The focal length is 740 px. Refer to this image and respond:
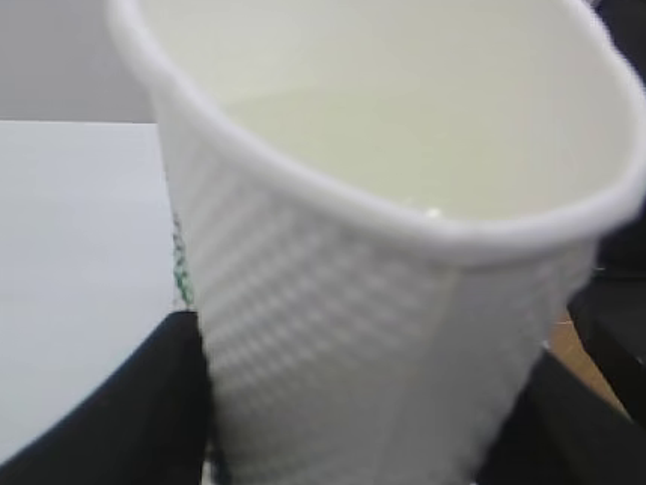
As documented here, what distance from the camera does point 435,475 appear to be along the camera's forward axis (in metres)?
0.10

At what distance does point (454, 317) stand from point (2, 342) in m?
0.42

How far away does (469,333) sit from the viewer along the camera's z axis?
0.245 feet

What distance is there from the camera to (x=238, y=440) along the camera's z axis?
102mm

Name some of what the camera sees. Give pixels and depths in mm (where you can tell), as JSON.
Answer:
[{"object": "water", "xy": [417, 128]}, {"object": "cup", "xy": [371, 288], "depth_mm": 70}]

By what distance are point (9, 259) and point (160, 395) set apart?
1.493ft

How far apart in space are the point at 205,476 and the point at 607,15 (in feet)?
1.27

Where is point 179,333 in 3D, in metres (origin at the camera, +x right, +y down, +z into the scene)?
(-0.021, 0.013, 0.109)

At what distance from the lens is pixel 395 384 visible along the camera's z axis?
8.0 cm

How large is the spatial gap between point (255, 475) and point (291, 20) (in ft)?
0.22

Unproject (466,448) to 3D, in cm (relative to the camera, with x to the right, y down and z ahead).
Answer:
(1.8, 2.5, 9.4)

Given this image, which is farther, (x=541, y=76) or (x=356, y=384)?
(x=541, y=76)

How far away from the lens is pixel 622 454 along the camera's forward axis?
0.263 ft

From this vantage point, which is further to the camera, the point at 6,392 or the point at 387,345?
the point at 6,392

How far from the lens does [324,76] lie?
122mm

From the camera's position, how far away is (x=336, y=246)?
6.9 centimetres

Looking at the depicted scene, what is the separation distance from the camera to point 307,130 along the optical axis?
127mm

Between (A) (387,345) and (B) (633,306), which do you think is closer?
(A) (387,345)
